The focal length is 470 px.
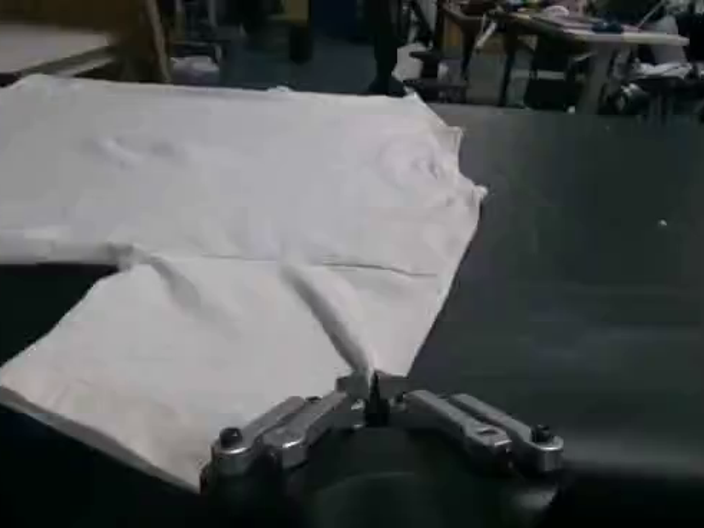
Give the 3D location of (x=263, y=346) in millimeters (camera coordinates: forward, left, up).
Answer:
(242, 46, -43)

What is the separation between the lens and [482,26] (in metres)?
2.116

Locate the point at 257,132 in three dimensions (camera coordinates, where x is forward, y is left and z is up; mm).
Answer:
(523, 106, 146)

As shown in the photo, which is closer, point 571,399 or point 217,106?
point 571,399

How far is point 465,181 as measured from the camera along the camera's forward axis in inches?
17.25

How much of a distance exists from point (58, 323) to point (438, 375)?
0.198 meters

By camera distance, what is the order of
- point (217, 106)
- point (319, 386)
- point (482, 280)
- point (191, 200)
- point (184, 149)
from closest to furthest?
point (319, 386), point (482, 280), point (191, 200), point (184, 149), point (217, 106)

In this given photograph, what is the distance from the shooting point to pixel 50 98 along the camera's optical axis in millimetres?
590

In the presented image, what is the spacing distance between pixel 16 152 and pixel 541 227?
494 millimetres

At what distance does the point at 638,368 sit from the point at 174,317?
25.3cm

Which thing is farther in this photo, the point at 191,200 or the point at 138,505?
the point at 191,200

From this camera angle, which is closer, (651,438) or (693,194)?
(651,438)

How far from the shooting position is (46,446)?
19.6 cm

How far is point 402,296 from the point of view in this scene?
28.7 centimetres

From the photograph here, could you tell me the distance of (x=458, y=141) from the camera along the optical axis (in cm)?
53.4

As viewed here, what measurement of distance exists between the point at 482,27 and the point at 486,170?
77.11 inches

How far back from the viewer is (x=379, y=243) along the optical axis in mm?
339

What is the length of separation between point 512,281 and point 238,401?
19.5 cm

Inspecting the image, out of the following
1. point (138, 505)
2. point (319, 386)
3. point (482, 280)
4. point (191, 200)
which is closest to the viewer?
point (138, 505)

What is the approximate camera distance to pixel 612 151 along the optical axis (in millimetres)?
547

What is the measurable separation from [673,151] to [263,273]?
0.539m

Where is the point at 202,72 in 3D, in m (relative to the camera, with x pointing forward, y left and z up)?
(4.338, 1.390, 1.777)

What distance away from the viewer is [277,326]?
255mm
